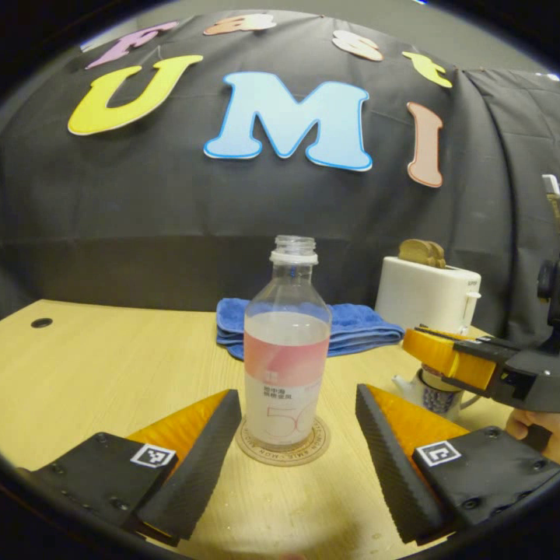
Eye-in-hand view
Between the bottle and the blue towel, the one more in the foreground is the bottle.
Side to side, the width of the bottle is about 5.4 centimetres.
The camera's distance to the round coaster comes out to 17.8 centimetres.
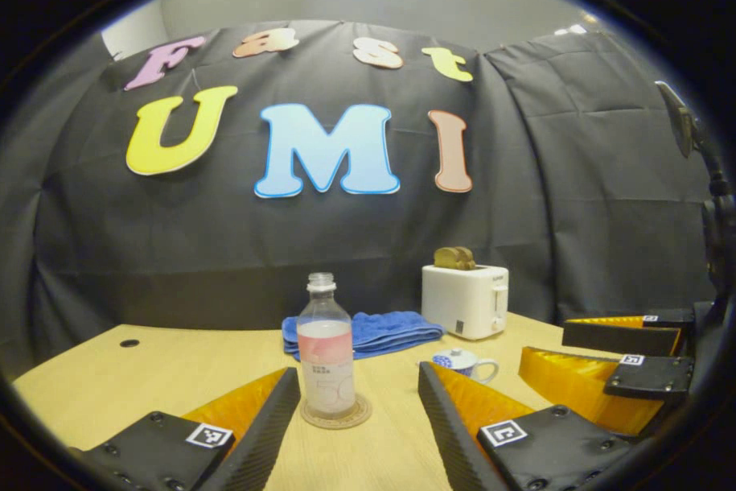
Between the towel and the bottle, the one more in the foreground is the bottle.
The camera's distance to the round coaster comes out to 26.4 centimetres.
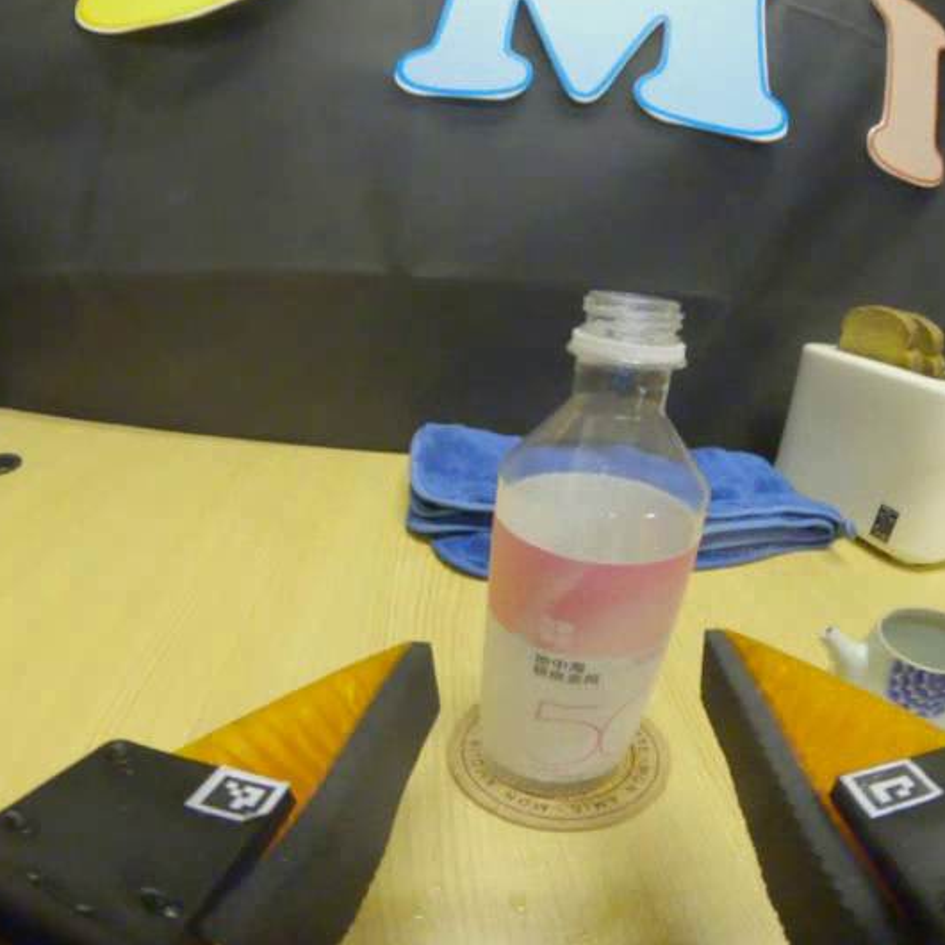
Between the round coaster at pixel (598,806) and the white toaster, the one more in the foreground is the round coaster.
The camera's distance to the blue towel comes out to 41.7 centimetres.
